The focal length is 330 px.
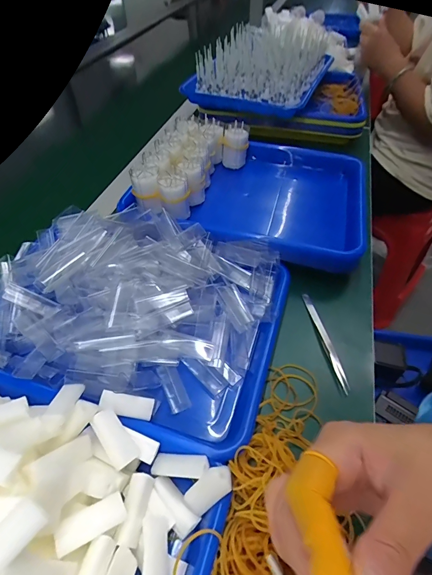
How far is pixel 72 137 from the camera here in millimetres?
1990

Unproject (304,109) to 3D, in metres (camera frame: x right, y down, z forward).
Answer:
(0.186, -0.376, 0.704)

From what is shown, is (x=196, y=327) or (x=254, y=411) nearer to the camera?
(x=254, y=411)

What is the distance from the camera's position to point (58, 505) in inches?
8.65

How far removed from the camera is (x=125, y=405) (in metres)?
0.29

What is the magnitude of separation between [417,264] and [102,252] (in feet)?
4.11

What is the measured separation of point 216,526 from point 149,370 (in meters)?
0.15

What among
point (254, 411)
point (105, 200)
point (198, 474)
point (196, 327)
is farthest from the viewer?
point (105, 200)

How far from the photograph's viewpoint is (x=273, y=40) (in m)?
0.78

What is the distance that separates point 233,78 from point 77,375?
688 millimetres

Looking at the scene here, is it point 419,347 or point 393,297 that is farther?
point 393,297

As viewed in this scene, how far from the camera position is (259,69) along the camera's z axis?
722 mm

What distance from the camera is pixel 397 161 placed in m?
0.99

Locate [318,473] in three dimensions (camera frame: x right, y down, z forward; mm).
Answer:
(51, 92, 165)

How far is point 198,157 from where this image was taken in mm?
478

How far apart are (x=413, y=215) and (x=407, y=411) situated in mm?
749

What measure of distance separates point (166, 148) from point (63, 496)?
443mm

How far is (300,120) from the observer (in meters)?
0.69

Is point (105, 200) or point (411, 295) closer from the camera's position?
point (105, 200)

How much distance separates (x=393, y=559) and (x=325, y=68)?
0.94 metres

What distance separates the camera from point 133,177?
44.7cm

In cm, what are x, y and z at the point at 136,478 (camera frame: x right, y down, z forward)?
(-6.2, 14.8, 25.8)

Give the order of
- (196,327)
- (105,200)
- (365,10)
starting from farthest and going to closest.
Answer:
(365,10)
(105,200)
(196,327)
